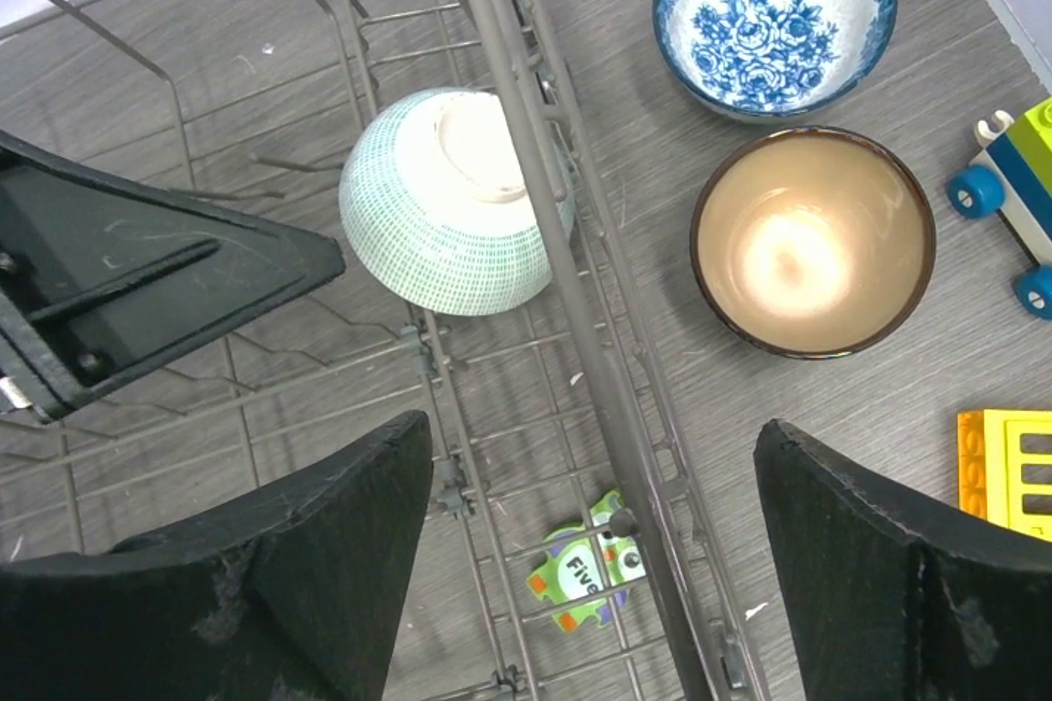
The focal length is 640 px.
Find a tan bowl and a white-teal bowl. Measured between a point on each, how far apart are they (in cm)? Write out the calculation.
Tan bowl: at (814, 218), depth ≈ 33.8 cm
White-teal bowl: at (436, 214), depth ≈ 25.9 cm
Gap across the image ≈ 18.0 cm
Depth gap = 33.8 − 25.9 = 7.9 cm
Distance = √(gap across the image² + depth gap²) = √(18.0² + 7.9²) = 19.7 cm
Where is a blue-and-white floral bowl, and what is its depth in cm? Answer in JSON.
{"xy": [766, 53], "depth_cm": 35.9}
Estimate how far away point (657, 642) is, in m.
0.320
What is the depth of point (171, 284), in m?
0.178
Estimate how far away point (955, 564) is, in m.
0.066
